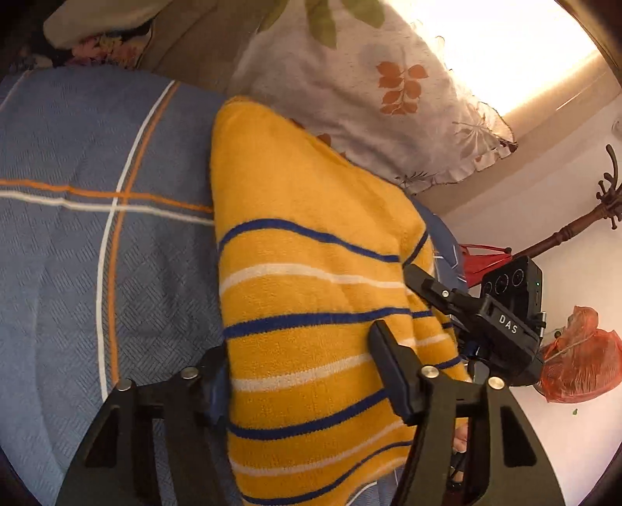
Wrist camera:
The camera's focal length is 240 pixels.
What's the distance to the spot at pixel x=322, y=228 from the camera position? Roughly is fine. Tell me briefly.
Looks like 13 centimetres.

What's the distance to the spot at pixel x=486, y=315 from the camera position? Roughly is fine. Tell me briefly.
Looks like 13 centimetres.

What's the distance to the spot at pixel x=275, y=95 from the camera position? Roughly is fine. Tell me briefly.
Looks like 23 centimetres.

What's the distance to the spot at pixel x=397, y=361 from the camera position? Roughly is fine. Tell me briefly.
Looks like 8 centimetres.

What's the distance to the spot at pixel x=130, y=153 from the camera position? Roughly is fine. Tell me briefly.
Looks like 11 centimetres.

